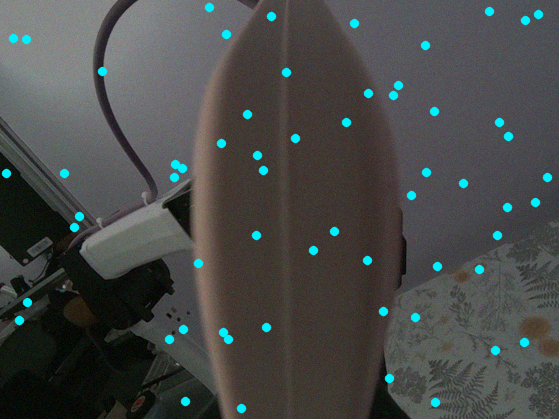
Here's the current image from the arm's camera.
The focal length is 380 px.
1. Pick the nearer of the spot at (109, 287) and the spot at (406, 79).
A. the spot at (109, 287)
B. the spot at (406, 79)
A
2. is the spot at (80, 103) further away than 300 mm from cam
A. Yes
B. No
A
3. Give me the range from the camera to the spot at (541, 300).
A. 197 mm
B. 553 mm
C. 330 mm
B
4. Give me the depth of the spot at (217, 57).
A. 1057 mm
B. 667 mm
B
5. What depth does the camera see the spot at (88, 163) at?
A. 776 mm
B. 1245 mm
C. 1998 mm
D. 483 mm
A
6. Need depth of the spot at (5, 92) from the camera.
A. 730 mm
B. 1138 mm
A
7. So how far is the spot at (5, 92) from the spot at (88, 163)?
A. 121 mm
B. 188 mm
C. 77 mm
B
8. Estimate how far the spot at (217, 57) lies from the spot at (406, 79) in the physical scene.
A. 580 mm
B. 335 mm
B
